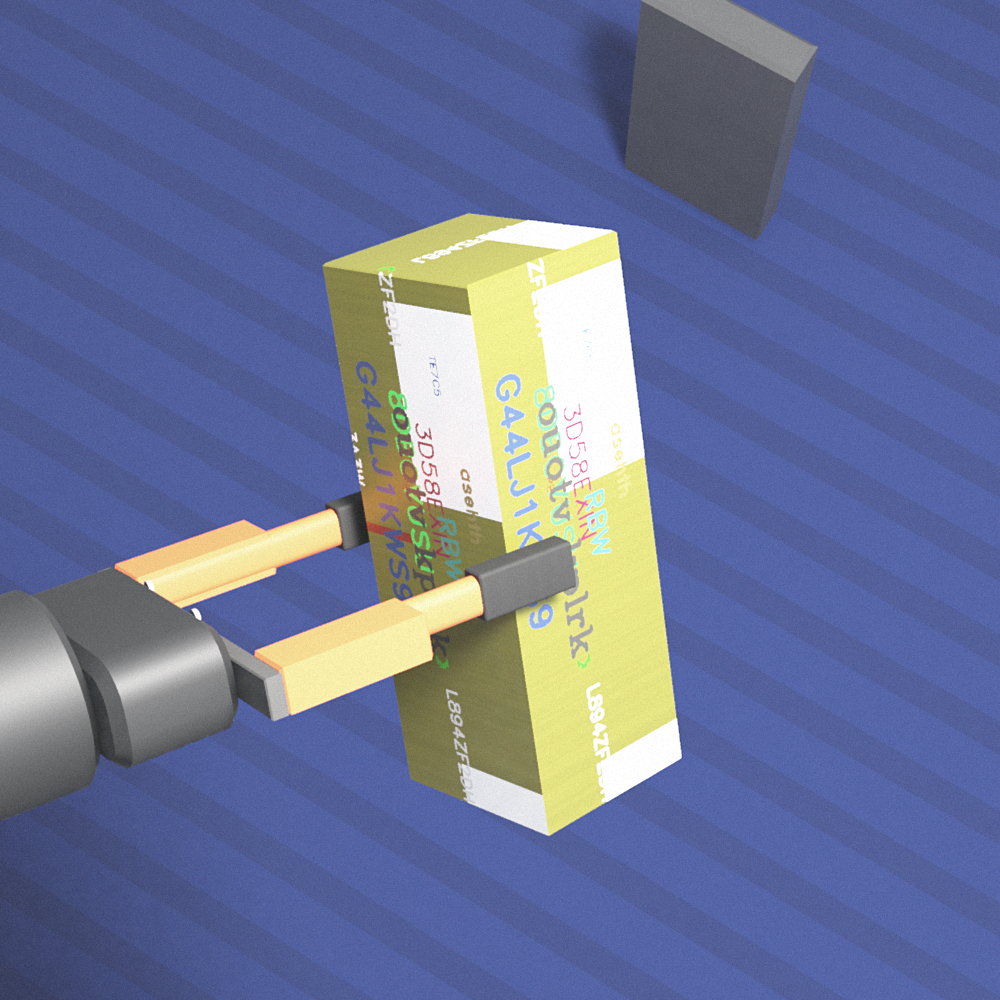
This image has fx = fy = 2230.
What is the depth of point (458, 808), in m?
1.651
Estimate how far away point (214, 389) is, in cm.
175.5
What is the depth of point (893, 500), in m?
1.722
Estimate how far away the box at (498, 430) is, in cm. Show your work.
Real size ≈ 20.8 cm
Endpoints: (463, 215), (565, 825)
Apparent size = √((565 - 463)² + (825 - 215)²) = 618 px
Depth = focal length · real size / apparent size = 2230 · 20.8 / 618 = 75.1 cm
